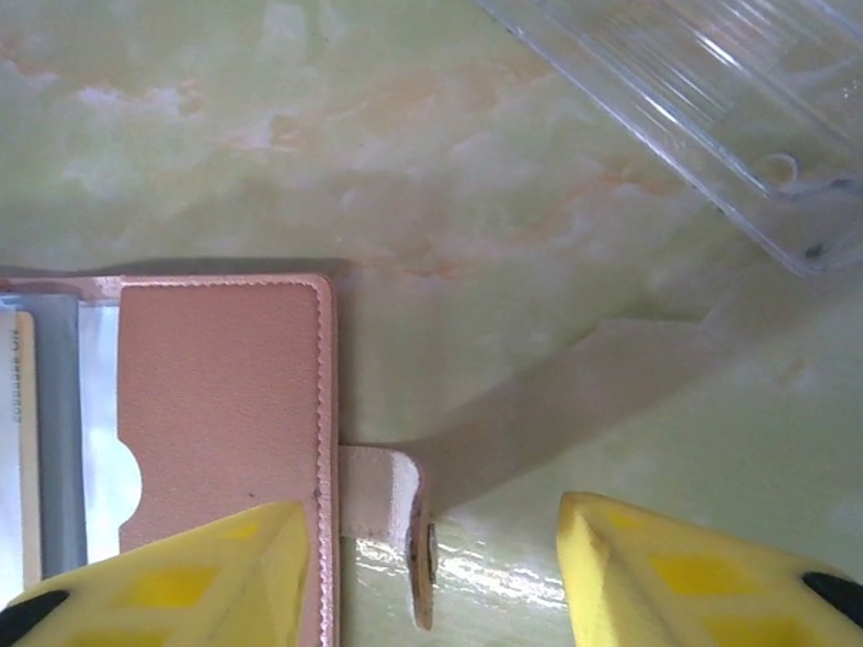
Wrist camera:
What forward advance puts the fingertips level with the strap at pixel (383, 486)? around 1.3 in
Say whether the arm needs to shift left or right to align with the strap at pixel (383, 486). left
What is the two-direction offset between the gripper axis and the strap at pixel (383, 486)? 0.4 in to the left, 0.9 in down
